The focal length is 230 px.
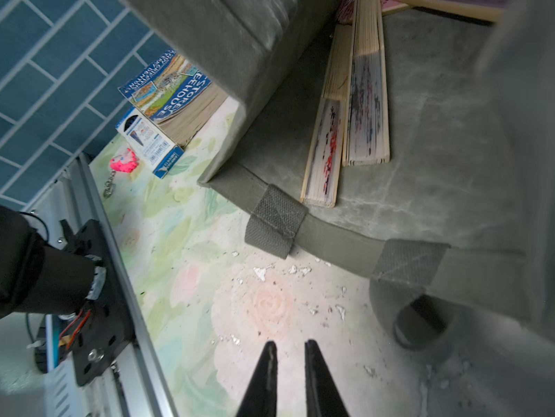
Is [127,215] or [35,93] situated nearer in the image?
[127,215]

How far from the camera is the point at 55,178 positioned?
0.47 m

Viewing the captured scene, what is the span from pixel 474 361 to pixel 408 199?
9.9cm

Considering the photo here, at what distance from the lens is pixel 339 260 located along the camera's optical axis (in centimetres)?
18.2

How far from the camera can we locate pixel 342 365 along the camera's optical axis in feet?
0.51

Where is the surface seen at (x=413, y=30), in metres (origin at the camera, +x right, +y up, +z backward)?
(0.131, 0.160, -0.226)

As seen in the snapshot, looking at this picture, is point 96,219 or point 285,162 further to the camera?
point 96,219

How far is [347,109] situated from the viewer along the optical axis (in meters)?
0.21

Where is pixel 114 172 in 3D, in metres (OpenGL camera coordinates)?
(-0.266, 0.054, -0.390)

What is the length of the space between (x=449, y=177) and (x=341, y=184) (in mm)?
76

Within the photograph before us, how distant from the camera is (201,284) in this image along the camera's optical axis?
0.762 feet

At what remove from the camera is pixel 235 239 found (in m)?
0.24

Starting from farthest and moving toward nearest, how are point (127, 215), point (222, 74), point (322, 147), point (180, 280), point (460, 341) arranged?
1. point (127, 215)
2. point (180, 280)
3. point (322, 147)
4. point (460, 341)
5. point (222, 74)

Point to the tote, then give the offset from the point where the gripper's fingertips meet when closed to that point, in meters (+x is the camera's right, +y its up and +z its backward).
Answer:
(448,153), offset (0.122, 0.090, -0.074)

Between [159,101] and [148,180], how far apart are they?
0.11 meters

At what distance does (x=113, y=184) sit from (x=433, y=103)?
0.43m

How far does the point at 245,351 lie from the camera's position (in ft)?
0.61

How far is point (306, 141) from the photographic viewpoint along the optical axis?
22.1cm
